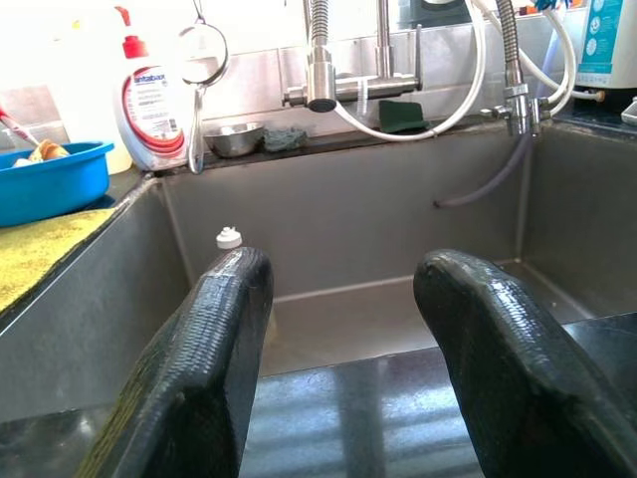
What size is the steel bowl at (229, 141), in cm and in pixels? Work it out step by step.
Physical size ≈ 7.3 cm
Edges: (207, 144), (263, 137)
Size in the image = √((263 − 207)² + (144 − 137)²) = 56 px
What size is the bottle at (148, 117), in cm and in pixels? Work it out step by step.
Physical size ≈ 15.5 cm
Edges: (138, 37), (155, 169)
Size in the image = √((155 − 138)² + (169 − 37)²) = 133 px
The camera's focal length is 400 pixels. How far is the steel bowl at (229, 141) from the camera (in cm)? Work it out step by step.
Depth = focal length × physical size / size in the image = 400 × 7.3 / 56 = 52.1 cm
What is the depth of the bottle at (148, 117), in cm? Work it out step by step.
Depth = focal length × physical size / size in the image = 400 × 15.5 / 133 = 46.6 cm
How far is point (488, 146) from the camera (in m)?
0.552
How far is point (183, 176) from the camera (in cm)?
52.1
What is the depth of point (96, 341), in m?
0.304
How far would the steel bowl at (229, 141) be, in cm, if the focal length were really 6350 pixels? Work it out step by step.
Depth = focal length × physical size / size in the image = 6350 × 7.3 / 56 = 827.8 cm
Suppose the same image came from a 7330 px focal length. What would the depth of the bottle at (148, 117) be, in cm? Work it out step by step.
Depth = focal length × physical size / size in the image = 7330 × 15.5 / 133 = 854.2 cm
